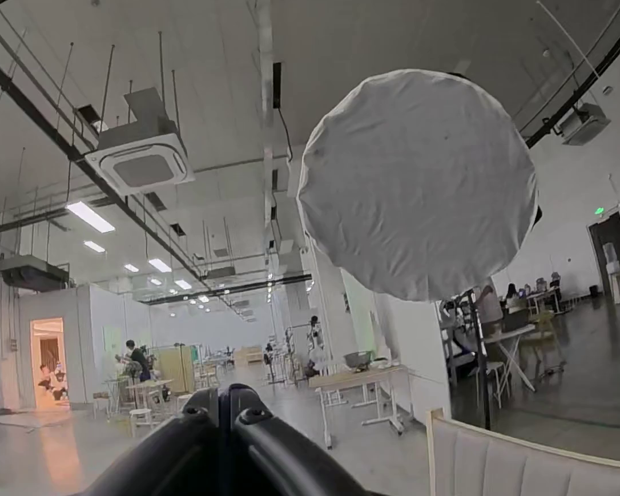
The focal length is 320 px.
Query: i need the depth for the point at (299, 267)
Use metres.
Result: About 8.46 m
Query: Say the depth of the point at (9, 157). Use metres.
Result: About 4.22 m
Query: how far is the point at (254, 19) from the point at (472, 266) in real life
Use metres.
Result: About 4.41 m
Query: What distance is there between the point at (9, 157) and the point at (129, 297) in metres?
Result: About 4.55 m
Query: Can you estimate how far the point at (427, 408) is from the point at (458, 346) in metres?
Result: About 2.51 m
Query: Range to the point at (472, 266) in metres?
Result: About 1.10 m
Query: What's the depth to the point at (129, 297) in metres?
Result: About 7.28 m
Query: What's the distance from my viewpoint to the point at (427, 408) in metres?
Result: About 2.87 m
